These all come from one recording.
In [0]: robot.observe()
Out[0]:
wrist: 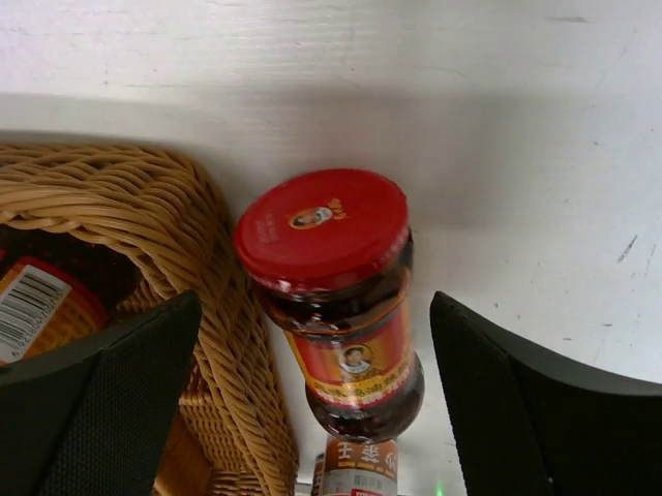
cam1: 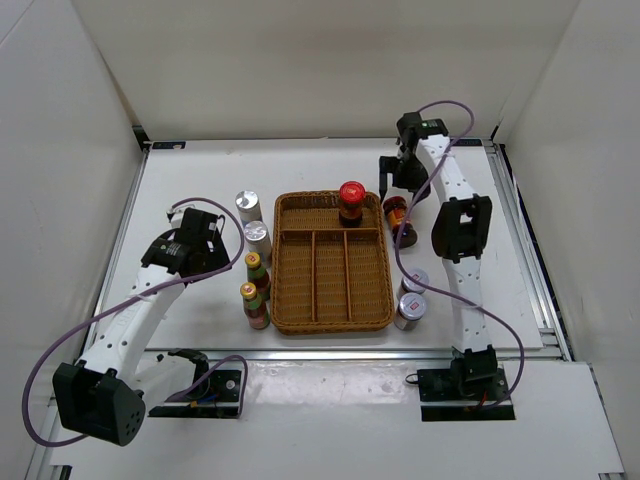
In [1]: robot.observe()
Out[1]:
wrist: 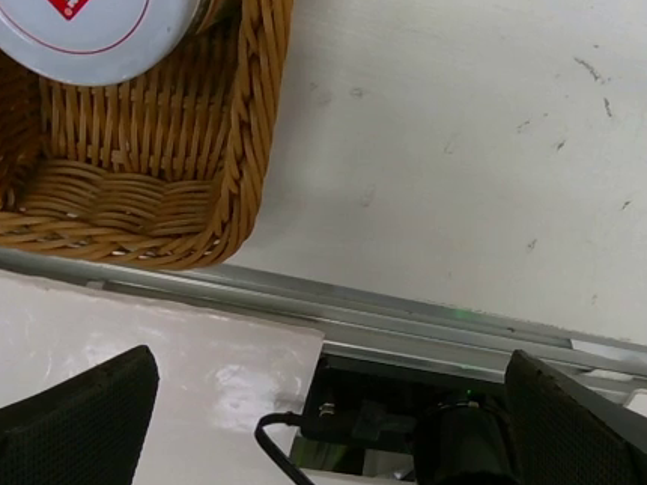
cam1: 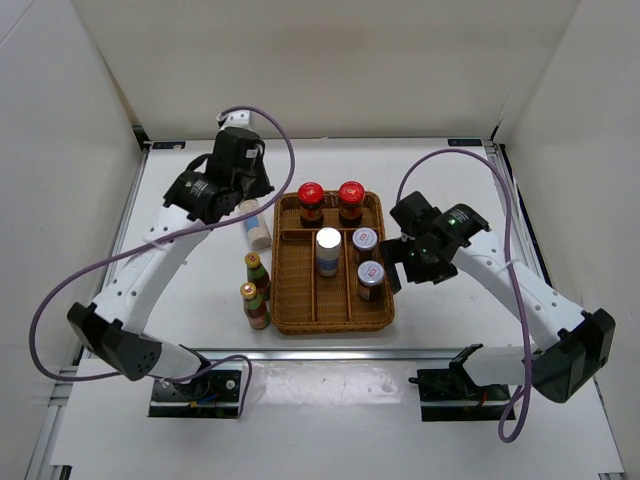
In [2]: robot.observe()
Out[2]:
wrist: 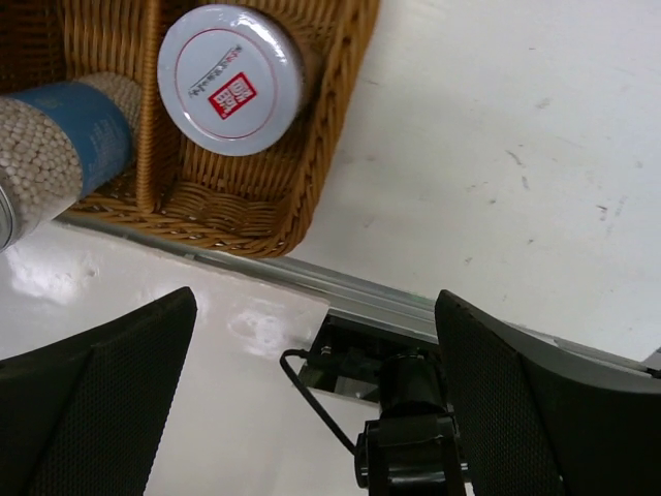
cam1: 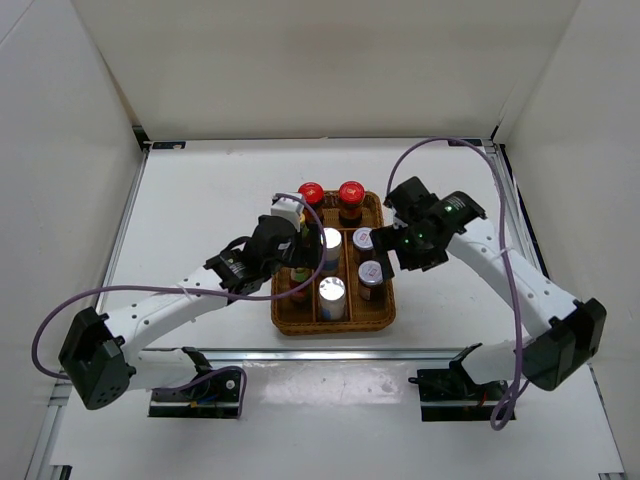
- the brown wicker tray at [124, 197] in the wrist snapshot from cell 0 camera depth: 5.5 inches
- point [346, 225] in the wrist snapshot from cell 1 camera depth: 12.1 inches
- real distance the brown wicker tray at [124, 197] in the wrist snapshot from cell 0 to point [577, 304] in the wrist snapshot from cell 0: 8.6 inches
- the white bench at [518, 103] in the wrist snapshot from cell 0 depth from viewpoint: 5.7 inches
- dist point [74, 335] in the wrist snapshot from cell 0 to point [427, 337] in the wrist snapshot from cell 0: 7.2 inches
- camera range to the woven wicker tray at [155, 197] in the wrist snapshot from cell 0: 5.9 inches
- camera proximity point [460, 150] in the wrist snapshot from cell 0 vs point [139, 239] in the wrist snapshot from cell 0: point [139, 239] in the wrist snapshot from cell 0
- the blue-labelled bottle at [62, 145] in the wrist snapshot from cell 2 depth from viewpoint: 7.4 inches
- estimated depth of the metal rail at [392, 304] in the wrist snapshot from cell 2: 14.8 inches
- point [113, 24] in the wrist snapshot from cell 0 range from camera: 5.6 inches
